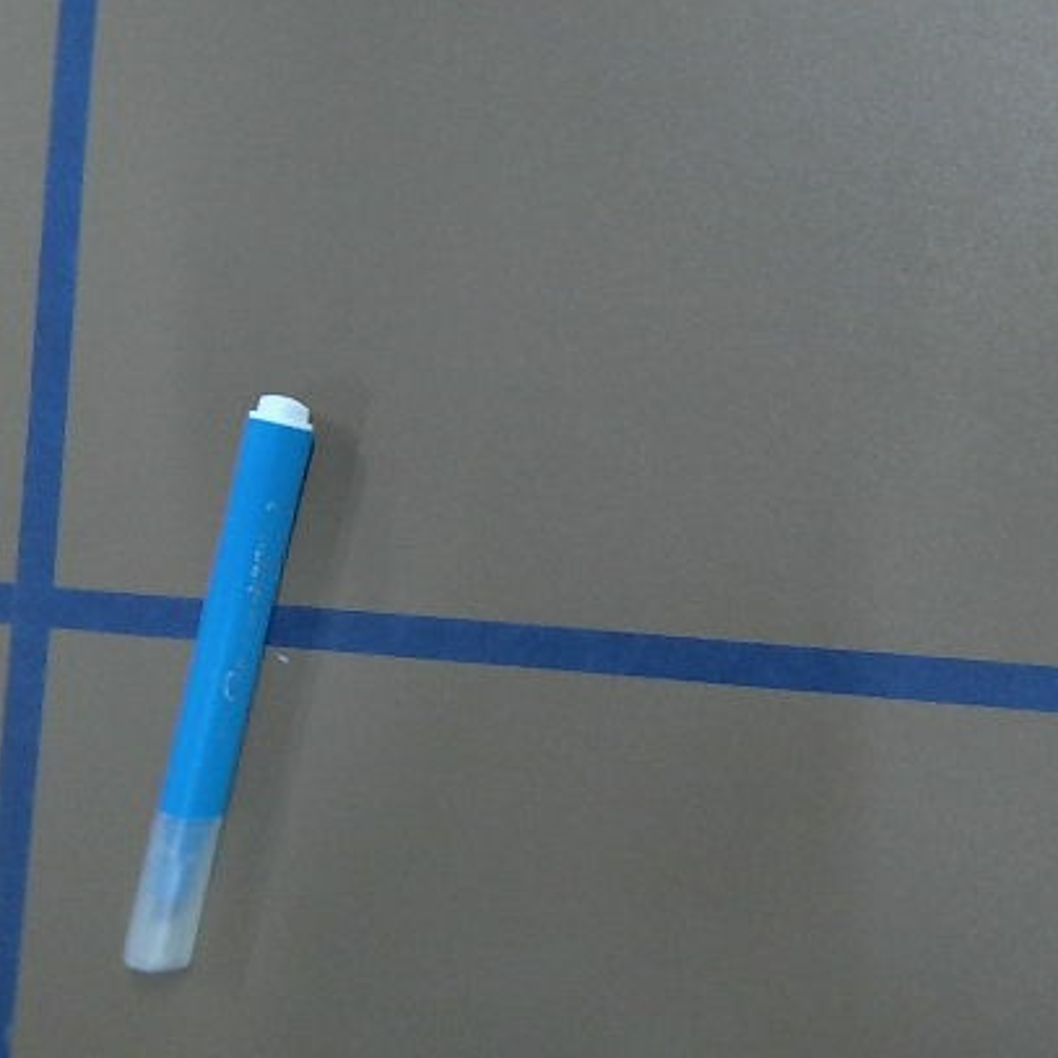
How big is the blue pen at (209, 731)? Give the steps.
Physical size ~ 13.4 cm
Edges: (154, 971), (287, 398)
Apparent size = sqrt((287 - 154)**2 + (971 - 398)**2) = 588 px
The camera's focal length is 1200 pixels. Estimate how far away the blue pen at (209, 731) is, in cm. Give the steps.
Distance = focal length * physical size / apparent size = 1200 * 13.4 / 588 = 27.3 cm
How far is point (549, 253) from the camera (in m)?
0.281
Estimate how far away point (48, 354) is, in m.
0.295
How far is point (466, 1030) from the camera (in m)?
0.274
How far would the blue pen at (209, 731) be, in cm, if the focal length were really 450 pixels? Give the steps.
Distance = focal length * physical size / apparent size = 450 * 13.4 / 588 = 10.3 cm
